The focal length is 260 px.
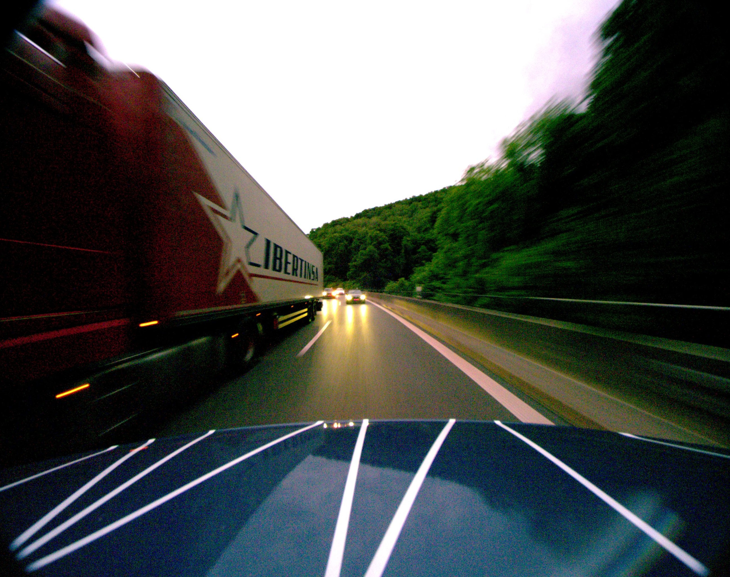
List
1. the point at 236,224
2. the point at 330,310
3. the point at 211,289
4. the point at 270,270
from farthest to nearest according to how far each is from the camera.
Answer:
the point at 330,310 → the point at 270,270 → the point at 236,224 → the point at 211,289

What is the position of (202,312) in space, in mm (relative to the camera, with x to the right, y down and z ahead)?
(-2310, 303, 3610)

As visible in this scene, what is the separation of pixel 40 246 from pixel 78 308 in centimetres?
52

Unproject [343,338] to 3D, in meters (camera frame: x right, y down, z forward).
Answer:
(-0.76, 1.57, 8.58)

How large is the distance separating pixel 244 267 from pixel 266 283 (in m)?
1.25

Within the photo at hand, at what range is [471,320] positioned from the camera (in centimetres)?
681

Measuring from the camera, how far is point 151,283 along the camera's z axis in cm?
284

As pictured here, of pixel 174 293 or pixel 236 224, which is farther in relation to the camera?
pixel 236 224

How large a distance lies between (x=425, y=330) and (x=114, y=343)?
794 centimetres

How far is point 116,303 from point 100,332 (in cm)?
28

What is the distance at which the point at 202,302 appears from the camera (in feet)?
11.9

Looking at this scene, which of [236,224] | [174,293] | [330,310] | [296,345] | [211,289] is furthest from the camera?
[330,310]

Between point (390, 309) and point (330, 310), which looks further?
point (330, 310)

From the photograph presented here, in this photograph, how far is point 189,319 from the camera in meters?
3.33

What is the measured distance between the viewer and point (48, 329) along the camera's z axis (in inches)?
73.4

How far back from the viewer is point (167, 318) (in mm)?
2965

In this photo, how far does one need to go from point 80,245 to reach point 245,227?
3.06 m

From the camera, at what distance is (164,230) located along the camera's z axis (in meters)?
2.95

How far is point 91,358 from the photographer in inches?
83.8

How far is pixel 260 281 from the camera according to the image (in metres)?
5.71

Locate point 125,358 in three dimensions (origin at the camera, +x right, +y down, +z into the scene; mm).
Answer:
(-2274, 629, 2419)

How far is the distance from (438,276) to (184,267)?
2870 cm

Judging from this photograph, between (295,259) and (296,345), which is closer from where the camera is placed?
(296,345)
